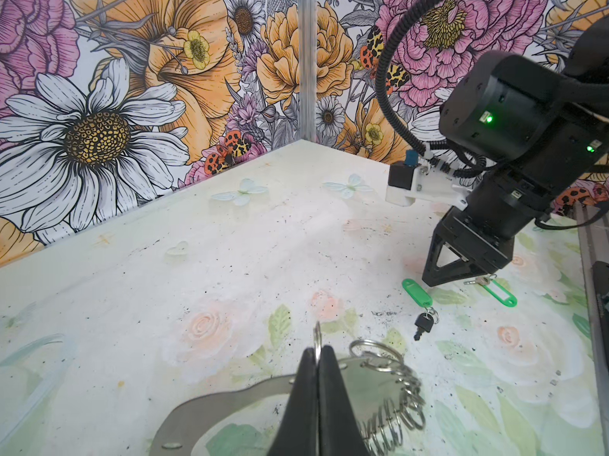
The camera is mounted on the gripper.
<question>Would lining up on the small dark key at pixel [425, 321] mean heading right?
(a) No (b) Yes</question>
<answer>(b)</answer>
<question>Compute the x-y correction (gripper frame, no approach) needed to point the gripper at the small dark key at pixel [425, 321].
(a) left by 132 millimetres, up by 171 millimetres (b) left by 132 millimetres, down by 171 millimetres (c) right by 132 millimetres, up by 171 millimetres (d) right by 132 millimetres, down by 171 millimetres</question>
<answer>(d)</answer>
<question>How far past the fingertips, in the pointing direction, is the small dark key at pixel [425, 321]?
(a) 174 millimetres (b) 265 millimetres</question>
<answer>(a)</answer>
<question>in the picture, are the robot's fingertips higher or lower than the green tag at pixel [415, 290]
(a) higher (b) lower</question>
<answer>(b)</answer>
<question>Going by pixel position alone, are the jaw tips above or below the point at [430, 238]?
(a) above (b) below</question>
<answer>(b)</answer>
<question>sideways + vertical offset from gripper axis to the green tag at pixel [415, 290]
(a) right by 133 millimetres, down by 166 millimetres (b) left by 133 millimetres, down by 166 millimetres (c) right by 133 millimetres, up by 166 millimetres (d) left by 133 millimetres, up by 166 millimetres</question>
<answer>(a)</answer>
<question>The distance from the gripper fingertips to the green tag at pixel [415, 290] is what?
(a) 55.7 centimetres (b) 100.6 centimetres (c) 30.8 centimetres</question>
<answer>(c)</answer>
